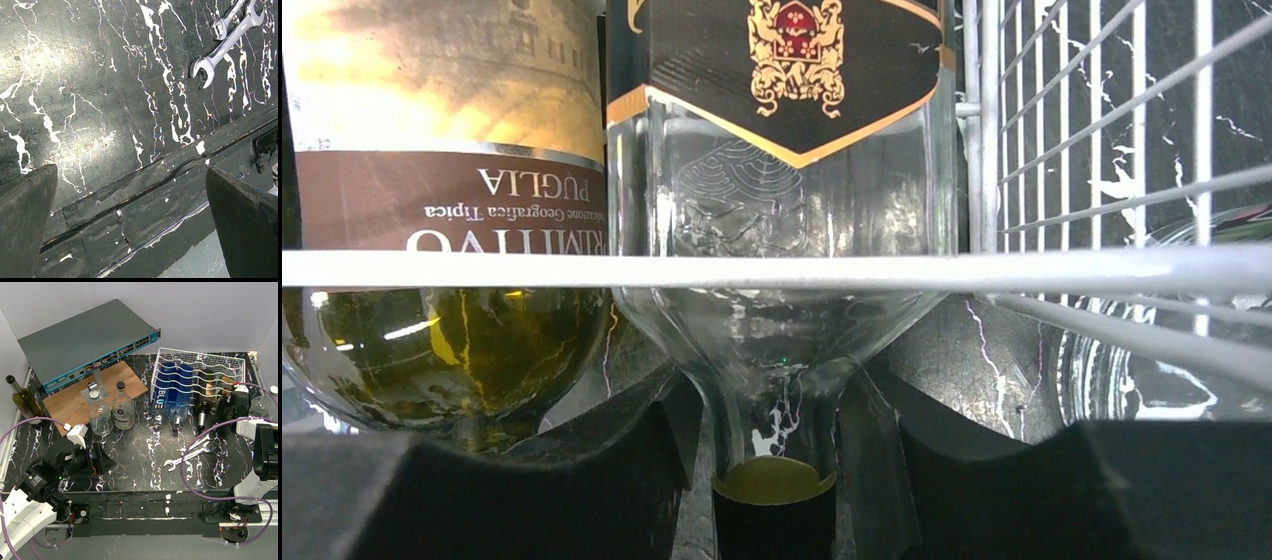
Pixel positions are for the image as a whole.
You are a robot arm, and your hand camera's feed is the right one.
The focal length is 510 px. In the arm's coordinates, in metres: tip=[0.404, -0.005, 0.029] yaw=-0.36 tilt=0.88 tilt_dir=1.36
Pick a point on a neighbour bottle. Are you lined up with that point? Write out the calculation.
Neighbour bottle: at (446, 222)
Going straight down, the gripper lands at: (771, 350)
Offset right in the picture ≈ -0.055 m
Offset up in the picture ≈ 0.033 m
Picture right, in the arm's axes = (cos(yaw), sin(yaw)) = (cos(-0.36), sin(-0.36)) = (0.936, -0.352)
Picture up, in the arm's axes = (-sin(yaw), cos(yaw)) = (0.352, 0.936)
Move = offset right · picture right + offset up · picture up = -0.055 · (0.936, -0.352) + 0.033 · (0.352, 0.936) = (-0.040, 0.050) m
New position = tip + move = (0.404, -0.005) + (-0.040, 0.050) = (0.364, 0.045) m
Length of the move = √((-0.040)² + 0.050²) = 0.064 m
Lined up (within 0.02 m)? 0.064 ≥ 0.02, so no
